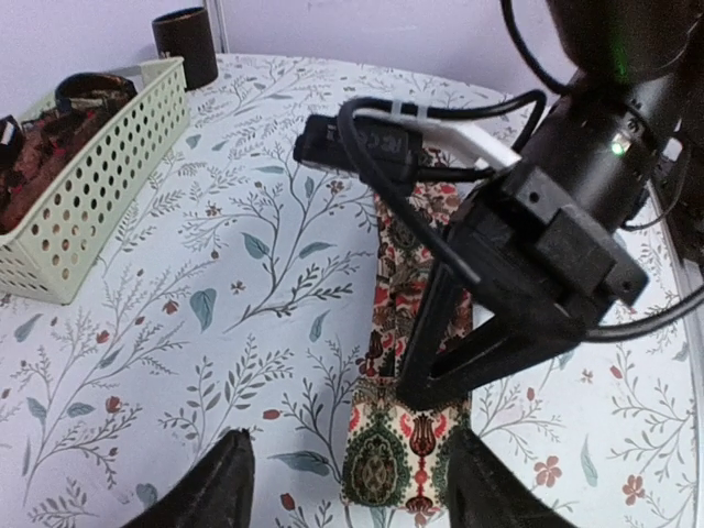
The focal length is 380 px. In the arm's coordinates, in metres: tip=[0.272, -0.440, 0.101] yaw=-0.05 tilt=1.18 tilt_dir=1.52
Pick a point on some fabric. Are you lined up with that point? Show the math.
Fabric: at (397, 453)
Spot straight below the gripper: (349, 477)
Error right in the picture ≈ 0.020 m
Error up in the picture ≈ 0.010 m
Picture right, in the arm's axes = (cos(yaw), sin(yaw)) = (cos(-0.05), sin(-0.05)) = (0.999, -0.050)
Picture up, in the arm's axes = (-sin(yaw), cos(yaw)) = (0.050, 0.999)
Move = error right * picture right + error up * picture up = 0.020 * (0.999, -0.050) + 0.010 * (0.050, 0.999) = (0.020, 0.009) m
Target = tip + move = (0.272, -0.440) + (0.020, 0.009) = (0.292, -0.431) m
Length of the move = sqrt(0.020^2 + 0.009^2) = 0.022 m
Lined up (within 0.02 m)? 0.022 >= 0.02, so no
